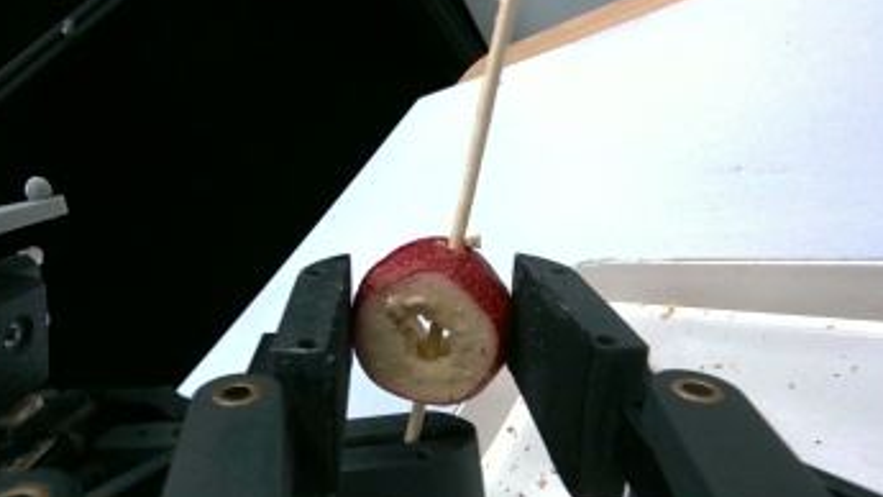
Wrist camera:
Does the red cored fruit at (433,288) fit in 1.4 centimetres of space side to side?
No

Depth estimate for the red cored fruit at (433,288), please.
Roughly 9 centimetres from the viewpoint.

